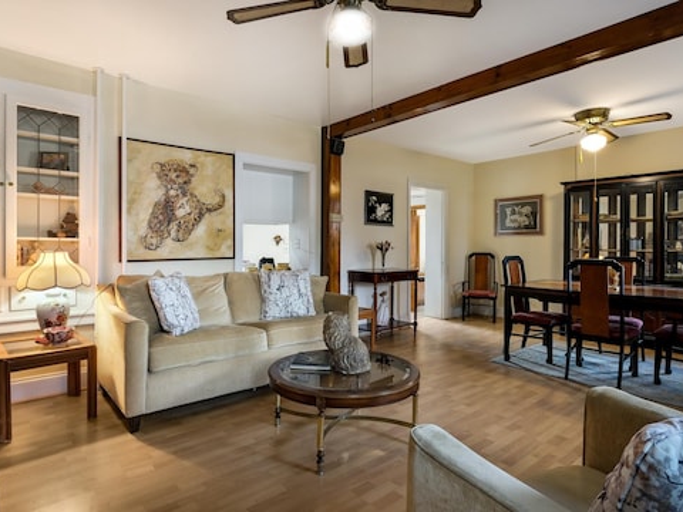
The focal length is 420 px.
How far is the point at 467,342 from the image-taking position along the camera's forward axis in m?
5.09

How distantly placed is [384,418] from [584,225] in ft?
13.9

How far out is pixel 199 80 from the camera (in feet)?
11.8

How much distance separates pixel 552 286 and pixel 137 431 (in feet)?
12.7

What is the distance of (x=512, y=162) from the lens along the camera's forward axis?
661 centimetres

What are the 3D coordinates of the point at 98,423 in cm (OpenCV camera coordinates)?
(-156, 107, 266)

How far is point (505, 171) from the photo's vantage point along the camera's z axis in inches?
264

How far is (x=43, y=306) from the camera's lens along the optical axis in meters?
2.82

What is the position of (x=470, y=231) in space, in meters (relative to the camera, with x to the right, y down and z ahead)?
(2.13, -0.41, 7.12)

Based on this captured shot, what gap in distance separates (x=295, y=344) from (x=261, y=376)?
15.3 inches

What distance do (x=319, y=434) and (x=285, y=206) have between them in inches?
134

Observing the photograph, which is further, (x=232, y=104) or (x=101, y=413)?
(x=232, y=104)

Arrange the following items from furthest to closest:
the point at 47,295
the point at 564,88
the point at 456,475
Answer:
the point at 564,88
the point at 47,295
the point at 456,475

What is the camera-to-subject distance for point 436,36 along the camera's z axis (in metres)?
2.83

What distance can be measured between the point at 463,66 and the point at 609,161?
3.36 m

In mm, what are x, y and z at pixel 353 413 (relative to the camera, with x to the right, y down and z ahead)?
(78, 1059, 2858)

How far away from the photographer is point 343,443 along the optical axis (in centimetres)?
245

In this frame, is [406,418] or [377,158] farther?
[377,158]

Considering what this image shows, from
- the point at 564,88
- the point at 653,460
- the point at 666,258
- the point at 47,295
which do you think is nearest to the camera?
the point at 653,460

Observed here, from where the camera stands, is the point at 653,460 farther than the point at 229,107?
No

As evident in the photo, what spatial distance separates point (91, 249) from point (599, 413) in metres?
3.49

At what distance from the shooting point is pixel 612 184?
17.2ft

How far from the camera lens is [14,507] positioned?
1.79 meters
